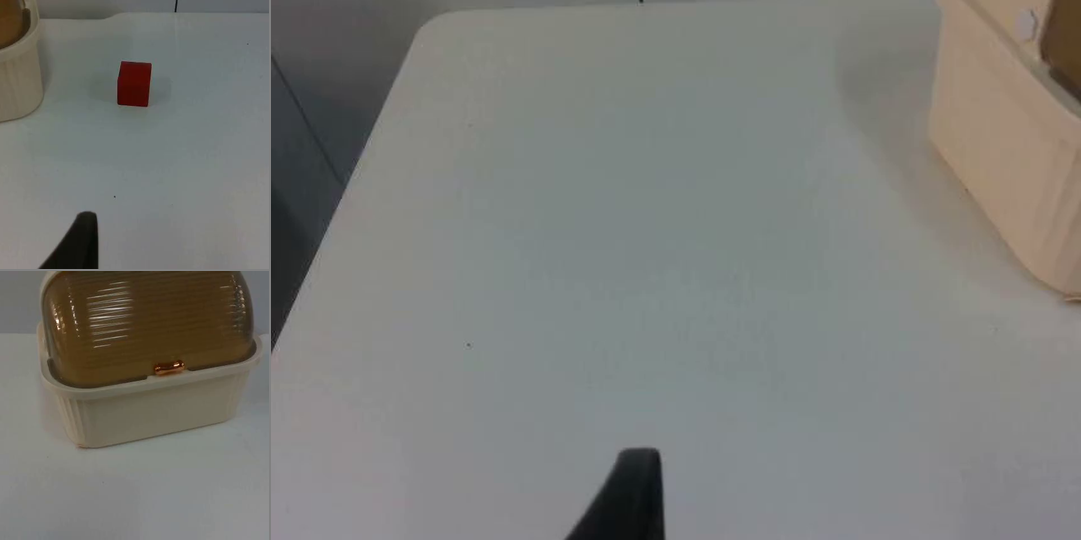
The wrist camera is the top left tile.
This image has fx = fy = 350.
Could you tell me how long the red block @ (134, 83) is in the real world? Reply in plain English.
Around 66 millimeters, longest side.
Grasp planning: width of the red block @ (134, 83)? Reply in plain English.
Somewhere near 47 millimeters.
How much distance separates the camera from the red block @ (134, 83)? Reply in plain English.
512 millimeters.
